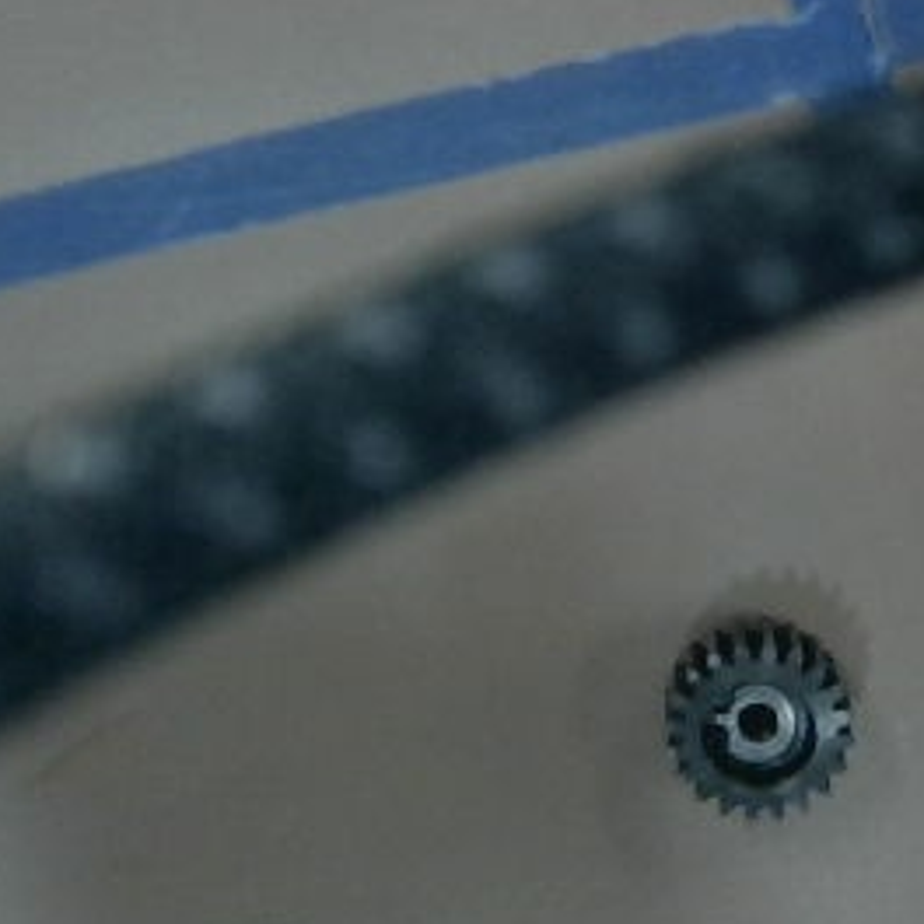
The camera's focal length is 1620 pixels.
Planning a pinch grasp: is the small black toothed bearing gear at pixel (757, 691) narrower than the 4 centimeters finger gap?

Yes

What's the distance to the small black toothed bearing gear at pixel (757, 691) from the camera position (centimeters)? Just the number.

18.9

